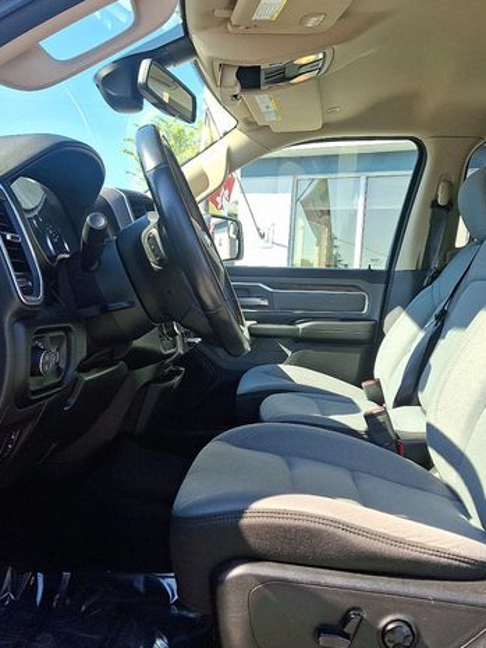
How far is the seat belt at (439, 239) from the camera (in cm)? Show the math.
Edge pixels: (445, 179), (429, 284)
Real size: about 36.0 cm
Size in the image = sqrt((445 - 429)^2 + (284 - 179)^2) = 106 px
Focal length: about 640 px
Depth = focal length * real size / size in the image = 640 * 36.0 / 106 = 217.4 cm
